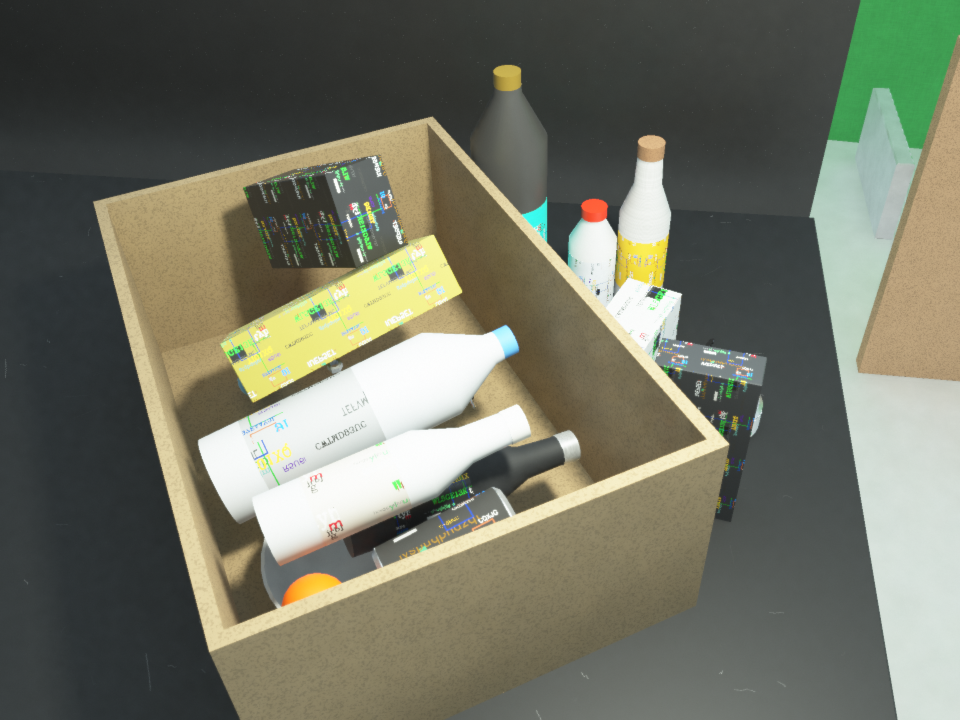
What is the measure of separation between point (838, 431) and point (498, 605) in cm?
49.3

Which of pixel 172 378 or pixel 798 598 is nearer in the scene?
pixel 798 598

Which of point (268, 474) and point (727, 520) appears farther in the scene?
point (727, 520)

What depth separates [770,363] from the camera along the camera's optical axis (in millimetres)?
1084

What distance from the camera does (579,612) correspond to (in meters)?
0.76

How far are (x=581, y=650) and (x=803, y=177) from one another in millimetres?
854

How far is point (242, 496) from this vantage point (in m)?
0.82

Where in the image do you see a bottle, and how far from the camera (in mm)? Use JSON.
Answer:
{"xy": [594, 250], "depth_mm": 1083}

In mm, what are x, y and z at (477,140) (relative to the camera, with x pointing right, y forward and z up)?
(-3, 1022, 245)

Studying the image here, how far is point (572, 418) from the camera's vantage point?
37.69 inches

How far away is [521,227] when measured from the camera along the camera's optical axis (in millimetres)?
927

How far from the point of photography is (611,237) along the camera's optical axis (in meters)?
1.09

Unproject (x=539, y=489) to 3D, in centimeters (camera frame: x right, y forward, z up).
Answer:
(6.2, 95.3, -13.5)

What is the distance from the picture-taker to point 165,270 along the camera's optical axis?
1.07 meters

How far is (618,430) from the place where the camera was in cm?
85.6

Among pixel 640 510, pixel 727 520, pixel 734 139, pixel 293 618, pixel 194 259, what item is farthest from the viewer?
pixel 734 139

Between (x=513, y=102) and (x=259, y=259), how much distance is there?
0.36 meters

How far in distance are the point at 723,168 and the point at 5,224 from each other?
3.546 ft
